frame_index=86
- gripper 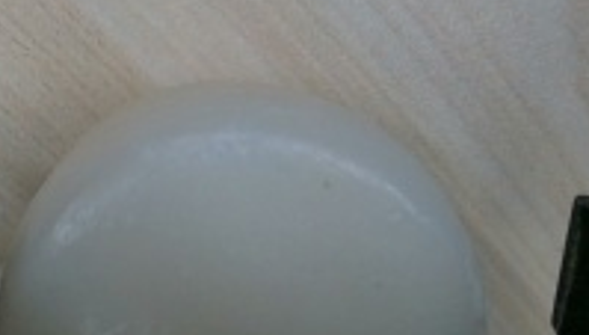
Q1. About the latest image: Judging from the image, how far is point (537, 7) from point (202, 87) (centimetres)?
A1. about 6.1 cm

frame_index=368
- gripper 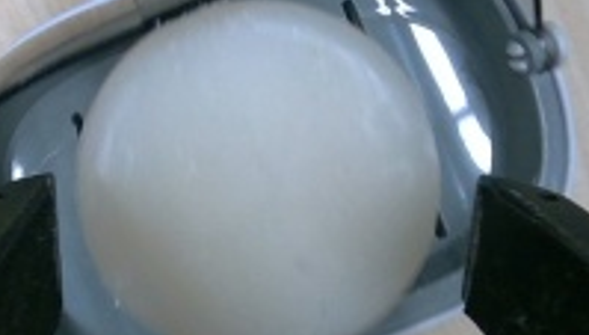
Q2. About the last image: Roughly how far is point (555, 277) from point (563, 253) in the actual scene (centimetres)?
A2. about 0.4 cm

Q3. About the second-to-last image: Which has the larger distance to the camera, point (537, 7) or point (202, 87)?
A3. point (537, 7)

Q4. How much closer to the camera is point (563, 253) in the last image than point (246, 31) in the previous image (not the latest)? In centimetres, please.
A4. 2.4 cm

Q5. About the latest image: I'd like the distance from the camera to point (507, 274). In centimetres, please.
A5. about 9.5 cm

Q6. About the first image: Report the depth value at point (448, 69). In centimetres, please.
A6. about 11.5 cm

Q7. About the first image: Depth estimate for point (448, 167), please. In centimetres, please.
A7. about 11.9 cm

